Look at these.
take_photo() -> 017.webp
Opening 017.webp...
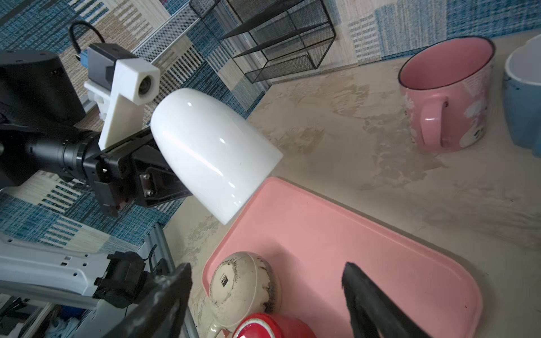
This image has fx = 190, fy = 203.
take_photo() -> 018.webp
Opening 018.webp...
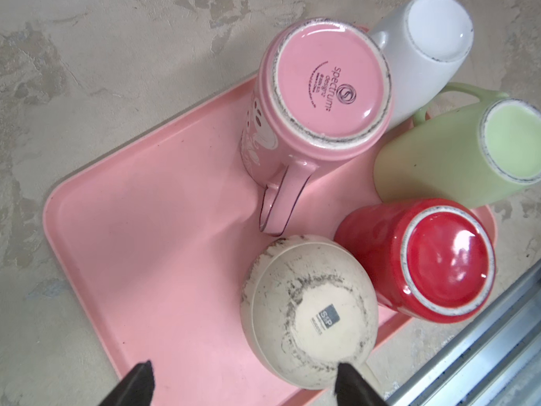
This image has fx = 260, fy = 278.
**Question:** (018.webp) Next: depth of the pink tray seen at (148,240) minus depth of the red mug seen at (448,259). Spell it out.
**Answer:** Four centimetres.

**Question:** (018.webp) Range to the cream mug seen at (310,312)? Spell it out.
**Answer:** Seventeen centimetres.

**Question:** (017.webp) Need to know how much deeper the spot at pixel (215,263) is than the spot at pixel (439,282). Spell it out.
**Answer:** Twenty-two centimetres.

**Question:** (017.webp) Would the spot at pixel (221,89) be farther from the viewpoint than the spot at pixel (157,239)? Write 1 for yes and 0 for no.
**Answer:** 1

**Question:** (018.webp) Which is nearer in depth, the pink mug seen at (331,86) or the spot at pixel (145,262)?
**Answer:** The pink mug seen at (331,86).

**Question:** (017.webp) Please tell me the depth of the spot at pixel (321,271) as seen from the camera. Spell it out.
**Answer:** Twenty-nine centimetres.

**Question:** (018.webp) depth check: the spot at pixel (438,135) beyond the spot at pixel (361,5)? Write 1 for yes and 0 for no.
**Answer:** 0

